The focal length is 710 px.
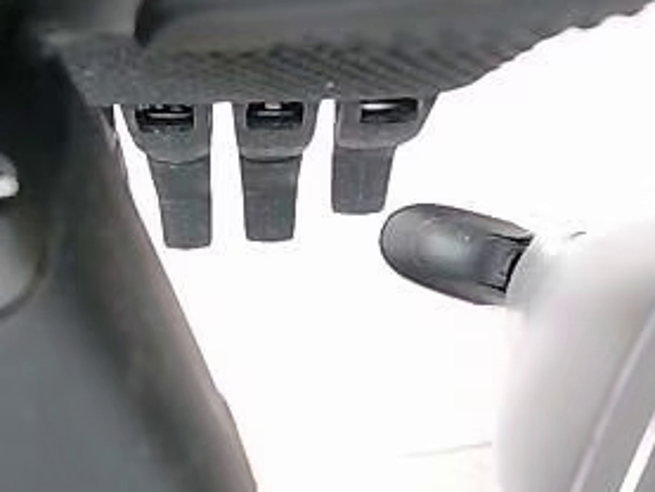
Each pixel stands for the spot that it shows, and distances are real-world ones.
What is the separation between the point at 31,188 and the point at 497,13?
4.6cm

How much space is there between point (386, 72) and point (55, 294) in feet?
0.15

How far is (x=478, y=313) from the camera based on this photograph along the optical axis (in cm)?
60.0

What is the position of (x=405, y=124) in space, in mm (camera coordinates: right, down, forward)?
(13, -21, 131)

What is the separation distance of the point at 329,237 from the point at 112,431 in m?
0.55

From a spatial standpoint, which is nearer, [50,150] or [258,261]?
[50,150]

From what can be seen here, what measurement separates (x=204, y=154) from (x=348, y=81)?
0.205 feet

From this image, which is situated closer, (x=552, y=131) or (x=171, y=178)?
(x=171, y=178)

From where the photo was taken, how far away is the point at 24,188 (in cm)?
6.0

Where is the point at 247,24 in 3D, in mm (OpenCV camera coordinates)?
(-8, -20, 68)

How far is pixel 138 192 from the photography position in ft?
0.45

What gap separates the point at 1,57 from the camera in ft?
0.19

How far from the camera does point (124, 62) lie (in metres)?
0.07

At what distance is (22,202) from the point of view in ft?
0.20

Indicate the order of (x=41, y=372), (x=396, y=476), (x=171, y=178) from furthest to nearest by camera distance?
(x=396, y=476)
(x=171, y=178)
(x=41, y=372)

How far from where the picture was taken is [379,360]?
0.60 metres

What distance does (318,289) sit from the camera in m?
0.61

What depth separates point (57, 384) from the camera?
6.3 cm

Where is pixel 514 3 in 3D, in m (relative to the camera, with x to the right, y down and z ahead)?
(0.016, -0.022, 0.072)

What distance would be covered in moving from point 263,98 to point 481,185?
52.6 centimetres

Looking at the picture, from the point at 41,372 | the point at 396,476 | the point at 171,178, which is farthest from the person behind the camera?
the point at 396,476

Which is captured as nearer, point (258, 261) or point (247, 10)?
point (247, 10)

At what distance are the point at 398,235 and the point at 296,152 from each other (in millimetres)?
459
